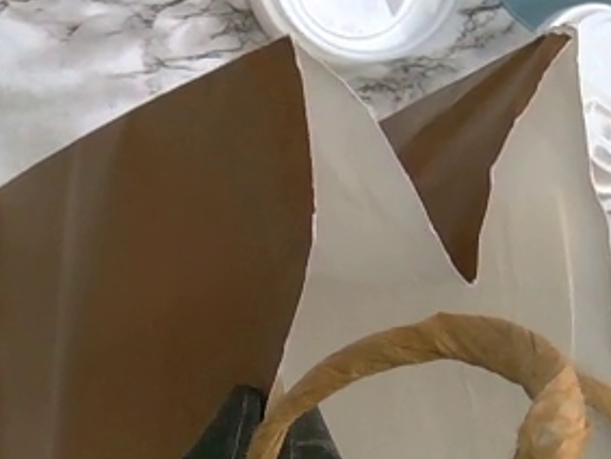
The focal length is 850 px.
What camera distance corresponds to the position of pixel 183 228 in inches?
7.29

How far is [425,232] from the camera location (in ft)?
0.534

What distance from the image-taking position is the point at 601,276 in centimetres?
18.3

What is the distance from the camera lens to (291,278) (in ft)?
0.491

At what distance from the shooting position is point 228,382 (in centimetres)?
15.7

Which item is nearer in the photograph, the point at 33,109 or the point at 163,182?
the point at 163,182

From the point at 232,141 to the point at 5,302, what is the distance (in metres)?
0.191

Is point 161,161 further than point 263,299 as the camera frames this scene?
Yes

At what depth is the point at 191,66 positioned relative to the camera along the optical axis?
41.2 cm

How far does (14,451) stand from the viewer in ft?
1.066

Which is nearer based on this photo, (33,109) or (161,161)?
(161,161)

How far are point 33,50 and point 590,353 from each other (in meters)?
0.292

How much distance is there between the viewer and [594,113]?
390 mm

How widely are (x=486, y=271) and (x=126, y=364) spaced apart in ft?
0.289

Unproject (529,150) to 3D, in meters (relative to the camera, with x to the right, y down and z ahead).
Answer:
(0.047, -0.016, 0.181)

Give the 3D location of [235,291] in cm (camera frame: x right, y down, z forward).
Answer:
(-1.4, 1.2, 16.4)

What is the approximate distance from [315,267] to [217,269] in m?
0.030

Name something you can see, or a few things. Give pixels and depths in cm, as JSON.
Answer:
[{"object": "upright brown paper bag", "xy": [141, 315], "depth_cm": 19.7}]
